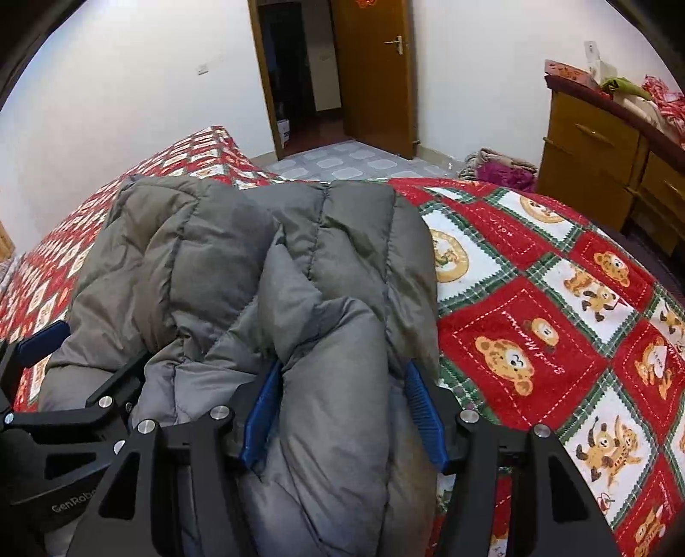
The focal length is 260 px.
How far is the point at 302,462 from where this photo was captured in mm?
69

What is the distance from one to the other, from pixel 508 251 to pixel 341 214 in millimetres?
152

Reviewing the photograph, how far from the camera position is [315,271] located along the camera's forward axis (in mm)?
120

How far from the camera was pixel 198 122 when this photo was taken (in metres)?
1.617

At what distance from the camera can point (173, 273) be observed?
98 millimetres

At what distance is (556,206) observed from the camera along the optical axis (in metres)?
0.228

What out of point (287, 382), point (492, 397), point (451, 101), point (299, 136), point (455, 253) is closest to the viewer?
point (287, 382)

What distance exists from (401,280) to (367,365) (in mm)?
48

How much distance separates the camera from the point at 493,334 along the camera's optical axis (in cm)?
14.9

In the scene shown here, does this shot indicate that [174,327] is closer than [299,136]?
Yes

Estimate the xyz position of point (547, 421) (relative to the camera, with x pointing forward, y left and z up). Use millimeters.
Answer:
(103, -114, -71)

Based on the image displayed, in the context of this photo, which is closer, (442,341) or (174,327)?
(174,327)

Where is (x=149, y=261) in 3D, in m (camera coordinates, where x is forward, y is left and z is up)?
(0.101, 0.094, 0.017)

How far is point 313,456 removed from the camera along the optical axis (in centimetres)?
7.0

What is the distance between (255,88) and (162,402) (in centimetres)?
252.9

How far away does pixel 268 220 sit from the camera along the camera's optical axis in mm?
122

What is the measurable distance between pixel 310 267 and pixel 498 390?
122 mm

